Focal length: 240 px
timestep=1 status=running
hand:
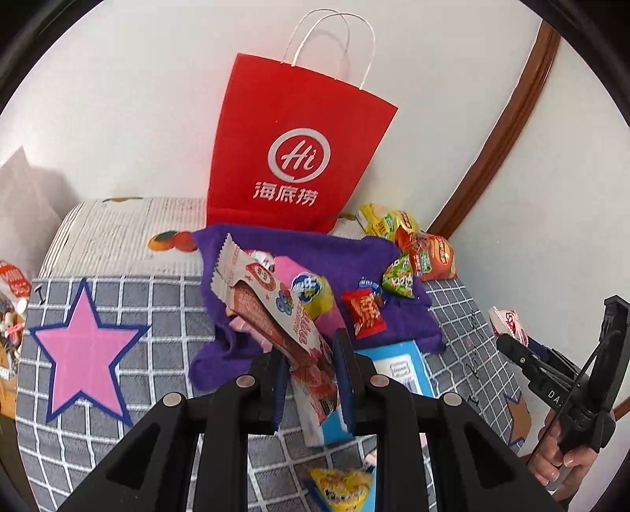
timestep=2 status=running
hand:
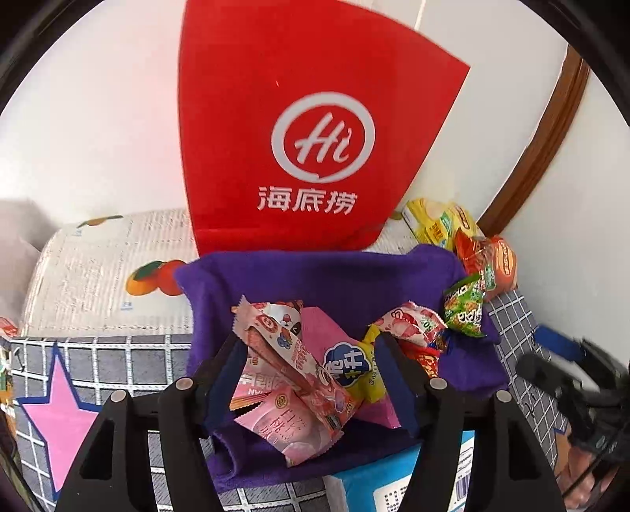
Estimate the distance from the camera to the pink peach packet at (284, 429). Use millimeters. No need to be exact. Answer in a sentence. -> The pink peach packet at (284, 429) appears at a camera distance of 148 millimetres.
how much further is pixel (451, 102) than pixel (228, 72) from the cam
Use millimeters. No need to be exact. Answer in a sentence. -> The difference in camera distance, pixel (451, 102) minus pixel (228, 72), is 41 millimetres.
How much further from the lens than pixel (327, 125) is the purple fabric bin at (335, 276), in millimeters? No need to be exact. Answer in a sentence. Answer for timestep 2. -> Measured from the camera, the purple fabric bin at (335, 276) sits behind pixel (327, 125) by 109 millimetres.
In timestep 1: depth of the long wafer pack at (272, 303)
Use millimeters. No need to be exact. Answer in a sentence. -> The long wafer pack at (272, 303) lies at roughly 89 millimetres from the camera.
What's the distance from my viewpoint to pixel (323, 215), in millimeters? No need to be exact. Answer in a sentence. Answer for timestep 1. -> Measured from the camera, pixel (323, 215) is 398 millimetres away.
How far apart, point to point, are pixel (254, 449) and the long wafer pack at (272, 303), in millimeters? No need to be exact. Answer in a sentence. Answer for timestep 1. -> The direct distance between pixel (254, 449) and the long wafer pack at (272, 303) works out to 201 millimetres.
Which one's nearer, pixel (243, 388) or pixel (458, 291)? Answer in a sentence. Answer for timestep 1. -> Of pixel (243, 388) and pixel (458, 291), nearest the camera position is pixel (243, 388).
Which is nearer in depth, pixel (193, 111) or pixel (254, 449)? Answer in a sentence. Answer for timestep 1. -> When pixel (193, 111) and pixel (254, 449) are compared by distance to the camera, the closer is pixel (254, 449).
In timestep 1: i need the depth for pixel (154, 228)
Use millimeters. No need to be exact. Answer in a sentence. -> Judging by eye, pixel (154, 228) is 327 millimetres from the camera.
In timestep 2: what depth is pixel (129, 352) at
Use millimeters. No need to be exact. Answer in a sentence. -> Pixel (129, 352) is at a depth of 175 millimetres.
